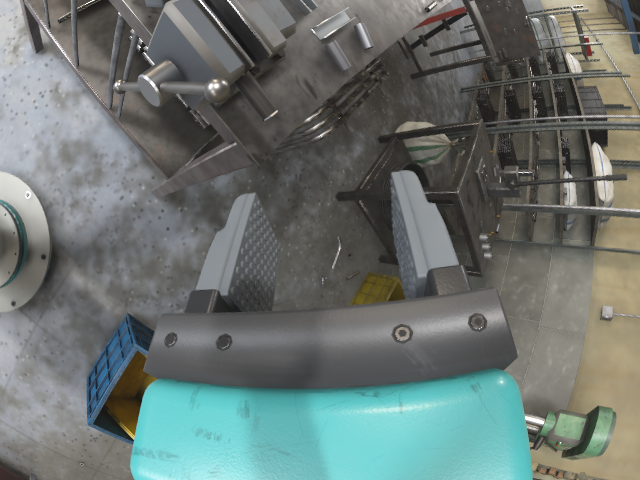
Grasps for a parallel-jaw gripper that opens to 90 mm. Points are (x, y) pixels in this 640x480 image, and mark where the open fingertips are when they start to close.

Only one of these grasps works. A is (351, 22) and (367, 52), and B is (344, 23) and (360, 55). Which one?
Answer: A

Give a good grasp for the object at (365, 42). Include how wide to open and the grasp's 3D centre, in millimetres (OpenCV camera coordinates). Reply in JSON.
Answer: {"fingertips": [[354, 23], [366, 52]], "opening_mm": 75, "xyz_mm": [88, -442, 521]}

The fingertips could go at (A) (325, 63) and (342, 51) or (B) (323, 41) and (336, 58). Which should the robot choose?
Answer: A

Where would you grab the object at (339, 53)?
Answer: [[323, 41], [343, 75]]

